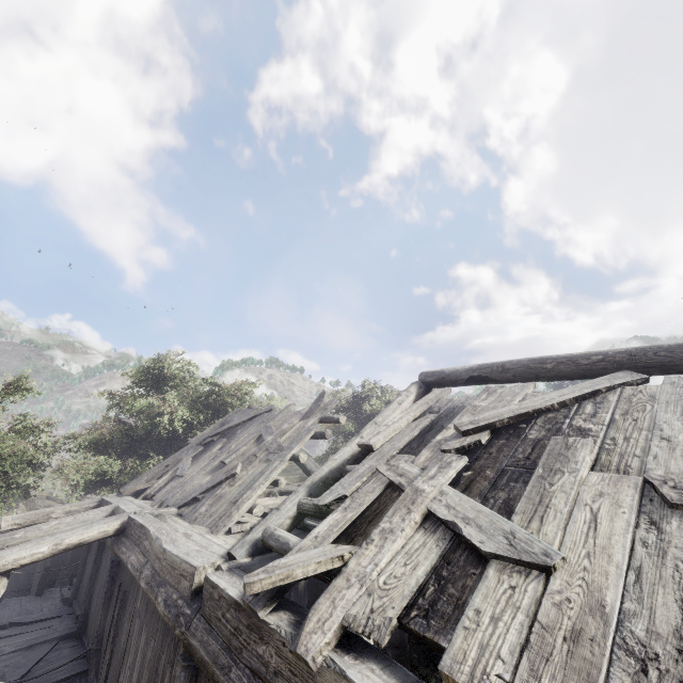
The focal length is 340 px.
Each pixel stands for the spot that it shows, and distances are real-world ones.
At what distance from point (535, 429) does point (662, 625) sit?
8.21 feet

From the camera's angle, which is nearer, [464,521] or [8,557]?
[464,521]

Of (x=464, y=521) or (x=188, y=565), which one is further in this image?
(x=188, y=565)

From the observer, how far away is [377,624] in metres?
2.49

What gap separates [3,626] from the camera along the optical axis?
956 centimetres

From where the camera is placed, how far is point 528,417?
449 centimetres

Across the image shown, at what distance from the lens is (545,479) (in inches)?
125

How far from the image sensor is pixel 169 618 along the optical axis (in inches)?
178

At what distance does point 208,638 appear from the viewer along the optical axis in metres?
3.68

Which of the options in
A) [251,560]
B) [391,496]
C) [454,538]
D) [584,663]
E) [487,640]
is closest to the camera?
[584,663]

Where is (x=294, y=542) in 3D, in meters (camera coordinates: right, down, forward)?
(-0.54, 2.28, 3.87)

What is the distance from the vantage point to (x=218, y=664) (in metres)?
3.35

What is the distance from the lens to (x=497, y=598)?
2.33 metres

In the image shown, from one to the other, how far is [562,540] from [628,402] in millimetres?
2434

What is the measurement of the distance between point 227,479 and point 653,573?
805 cm

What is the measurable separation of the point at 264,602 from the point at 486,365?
548 cm

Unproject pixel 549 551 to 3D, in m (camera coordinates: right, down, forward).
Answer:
(1.49, 1.50, 2.45)

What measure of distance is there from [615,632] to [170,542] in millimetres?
6129

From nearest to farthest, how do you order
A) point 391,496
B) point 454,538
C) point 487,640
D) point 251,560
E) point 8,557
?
point 487,640 < point 454,538 < point 391,496 < point 251,560 < point 8,557

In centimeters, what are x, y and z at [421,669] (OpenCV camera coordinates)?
(253, 1046, 1088)

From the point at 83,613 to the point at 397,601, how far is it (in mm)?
10410

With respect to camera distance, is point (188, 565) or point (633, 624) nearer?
point (633, 624)

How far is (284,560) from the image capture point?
3299mm
